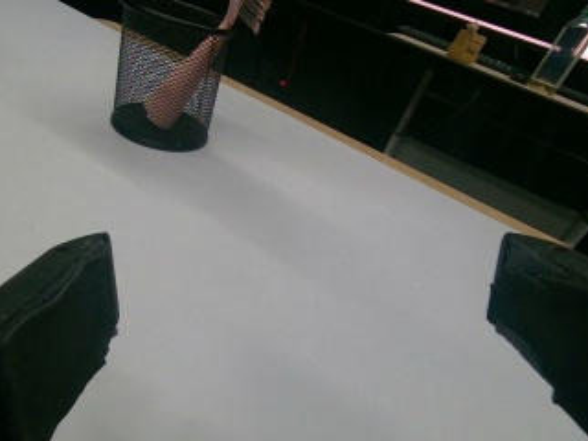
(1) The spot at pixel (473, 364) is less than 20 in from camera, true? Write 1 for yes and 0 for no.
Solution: 1
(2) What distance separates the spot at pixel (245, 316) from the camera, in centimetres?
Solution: 20.1 cm
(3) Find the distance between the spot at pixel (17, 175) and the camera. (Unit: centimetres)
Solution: 22.8 cm
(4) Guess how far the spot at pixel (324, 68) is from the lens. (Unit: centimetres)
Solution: 186.1 cm
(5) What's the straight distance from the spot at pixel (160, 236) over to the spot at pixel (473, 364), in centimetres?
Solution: 19.4 cm
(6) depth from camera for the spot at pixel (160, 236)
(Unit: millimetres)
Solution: 229 mm
